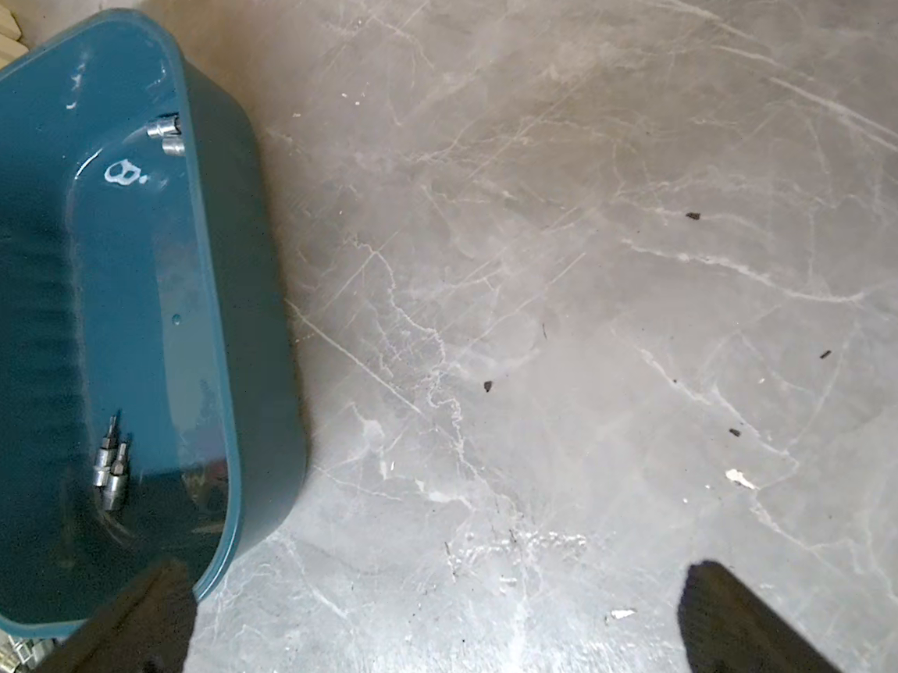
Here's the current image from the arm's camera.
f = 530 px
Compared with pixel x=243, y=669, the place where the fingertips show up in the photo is higher.
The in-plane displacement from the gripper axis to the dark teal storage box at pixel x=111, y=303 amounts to 7 inches left and 2 inches down.
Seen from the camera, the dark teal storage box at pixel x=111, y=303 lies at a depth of 12 inches.
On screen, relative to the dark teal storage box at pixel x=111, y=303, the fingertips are lower.
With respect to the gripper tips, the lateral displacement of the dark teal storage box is 7 inches left.
